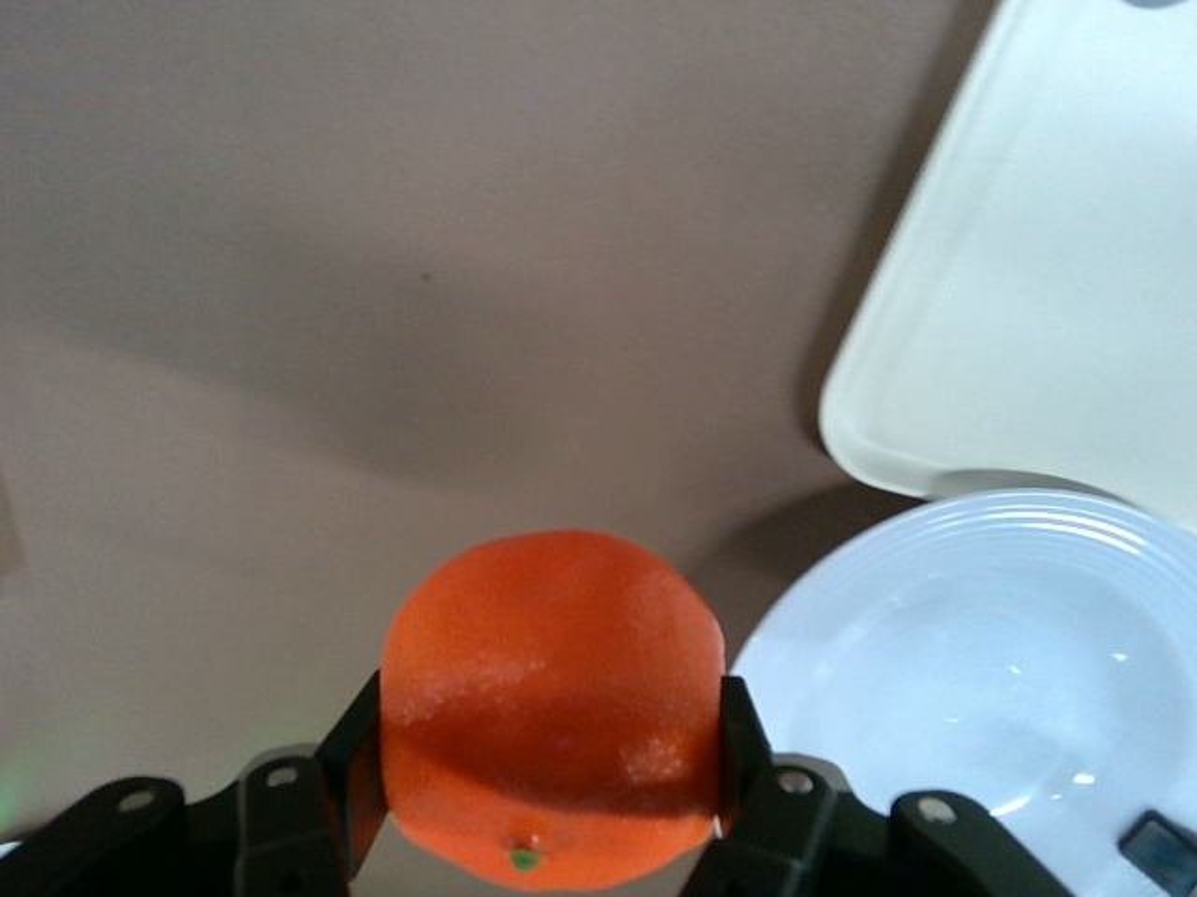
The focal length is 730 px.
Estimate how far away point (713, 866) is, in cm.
8.7
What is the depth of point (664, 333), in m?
0.250
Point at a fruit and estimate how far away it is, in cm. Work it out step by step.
Location: (556, 705)
Edge pixels: (382, 711), (719, 711)
Size in the image = 719 − 382 = 337 px
True size ≈ 6.1 cm
Depth = focal length × true size / size in the image = 730 × 6.1 / 337 = 13.2 cm
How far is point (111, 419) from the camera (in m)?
0.292
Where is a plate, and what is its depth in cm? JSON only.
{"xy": [971, 683], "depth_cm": 30.6}
